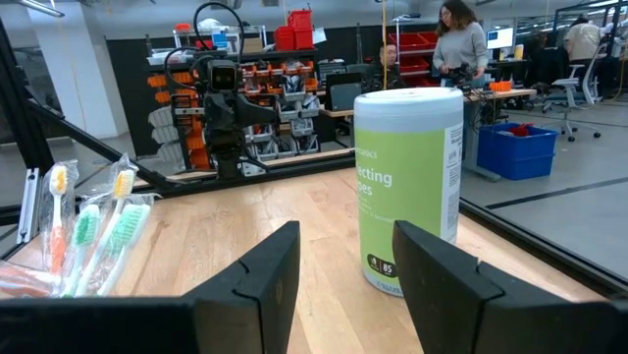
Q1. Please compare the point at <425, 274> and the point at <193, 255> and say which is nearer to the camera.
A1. point at <425, 274>

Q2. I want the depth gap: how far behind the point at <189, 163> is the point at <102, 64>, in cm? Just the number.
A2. 173.8

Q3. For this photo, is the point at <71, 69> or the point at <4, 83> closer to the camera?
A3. point at <4, 83>

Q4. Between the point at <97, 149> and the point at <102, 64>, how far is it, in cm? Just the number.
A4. 473.0

